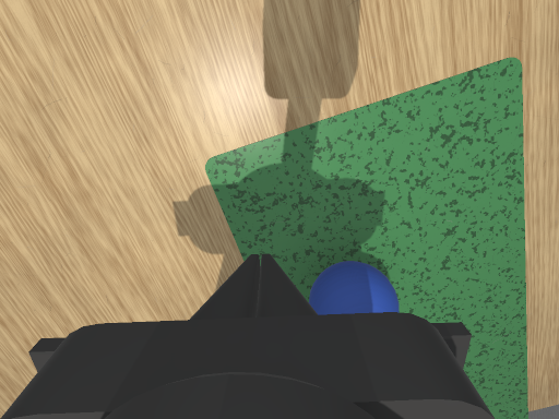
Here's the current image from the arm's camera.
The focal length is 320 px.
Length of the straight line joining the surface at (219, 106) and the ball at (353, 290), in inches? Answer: Estimated: 6.1 inches.
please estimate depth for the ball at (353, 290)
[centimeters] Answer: 21.3 centimeters or so.
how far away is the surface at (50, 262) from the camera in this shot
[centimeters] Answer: 25.1 centimeters or so.
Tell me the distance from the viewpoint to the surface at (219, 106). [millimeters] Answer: Its depth is about 215 millimeters.
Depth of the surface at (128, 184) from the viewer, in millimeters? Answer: Roughly 231 millimeters.
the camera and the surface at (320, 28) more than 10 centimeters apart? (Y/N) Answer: Y
